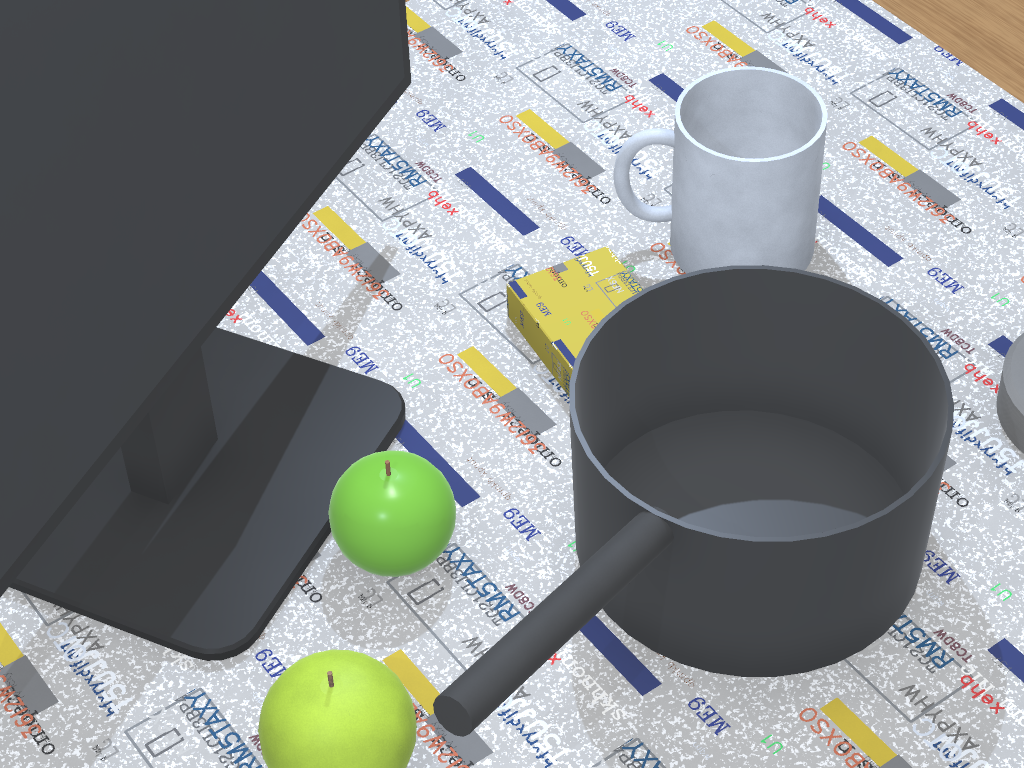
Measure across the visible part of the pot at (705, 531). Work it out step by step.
Real span ≈ 19.4 cm
Edge pixels: (573, 476), (902, 613)
Span in pixels = √((902 − 573)² + (613 − 476)²) = 356 px
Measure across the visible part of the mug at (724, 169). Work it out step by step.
Real span ≈ 12.7 cm
Edge pixels: (614, 169), (821, 169)
Span in pixels = 821 − 614 = 207 px
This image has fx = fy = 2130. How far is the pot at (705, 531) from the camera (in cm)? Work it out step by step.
Distance = focal length × real span / span in pixels = 2130 × 19.4 / 356 = 116.1 cm
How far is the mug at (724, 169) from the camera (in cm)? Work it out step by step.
Distance = focal length × real span / span in pixels = 2130 × 12.7 / 207 = 130.7 cm
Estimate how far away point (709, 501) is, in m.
1.210
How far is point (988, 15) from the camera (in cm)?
308.5
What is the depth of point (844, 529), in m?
1.048
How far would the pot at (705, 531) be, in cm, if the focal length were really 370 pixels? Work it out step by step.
Distance = focal length × real span / span in pixels = 370 × 19.4 / 356 = 20.2 cm
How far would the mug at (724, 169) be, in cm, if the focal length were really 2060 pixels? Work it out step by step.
Distance = focal length × real span / span in pixels = 2060 × 12.7 / 207 = 126.4 cm
